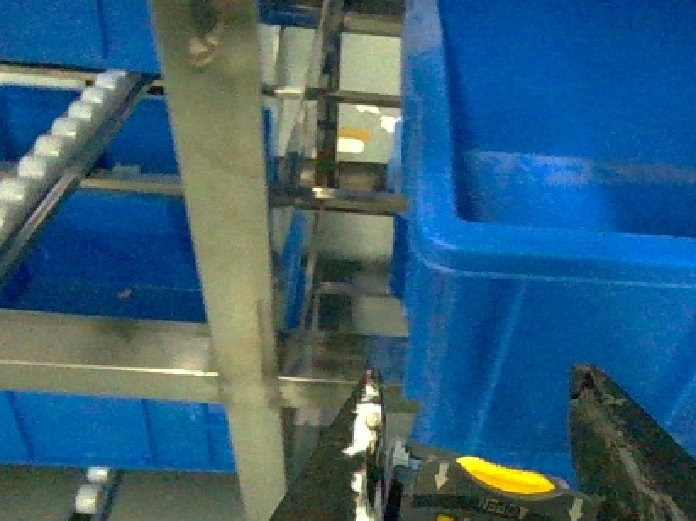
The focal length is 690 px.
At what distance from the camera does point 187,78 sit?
0.268m

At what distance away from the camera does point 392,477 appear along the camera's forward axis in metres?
0.086

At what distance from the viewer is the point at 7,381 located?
1.492ft

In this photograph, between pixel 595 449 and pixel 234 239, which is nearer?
pixel 595 449

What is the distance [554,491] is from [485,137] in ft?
1.849

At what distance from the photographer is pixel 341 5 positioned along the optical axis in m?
1.021

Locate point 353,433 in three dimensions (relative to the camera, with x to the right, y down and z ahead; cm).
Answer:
(0.1, 1.9, 7.8)

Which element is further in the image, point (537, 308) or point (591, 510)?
point (537, 308)

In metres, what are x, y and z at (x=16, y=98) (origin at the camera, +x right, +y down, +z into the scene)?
(-0.558, -0.276, 1.211)

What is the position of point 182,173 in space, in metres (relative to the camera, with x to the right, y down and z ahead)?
(-0.071, -0.038, 0.304)

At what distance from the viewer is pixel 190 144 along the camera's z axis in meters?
0.292

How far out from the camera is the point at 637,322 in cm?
29.2

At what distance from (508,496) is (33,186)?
23.04 inches

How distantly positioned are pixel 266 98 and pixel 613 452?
0.236 metres

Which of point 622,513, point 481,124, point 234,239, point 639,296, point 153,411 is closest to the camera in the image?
point 622,513

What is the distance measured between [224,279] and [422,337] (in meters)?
0.105

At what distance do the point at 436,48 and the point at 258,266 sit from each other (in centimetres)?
17.2

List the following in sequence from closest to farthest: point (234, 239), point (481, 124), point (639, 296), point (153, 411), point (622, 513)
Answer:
point (622, 513) < point (639, 296) < point (234, 239) < point (481, 124) < point (153, 411)

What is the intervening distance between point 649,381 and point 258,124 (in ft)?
0.721

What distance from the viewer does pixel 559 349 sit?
1.009 ft

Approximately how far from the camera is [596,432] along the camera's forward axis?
79 mm

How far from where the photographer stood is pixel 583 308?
28.8 centimetres
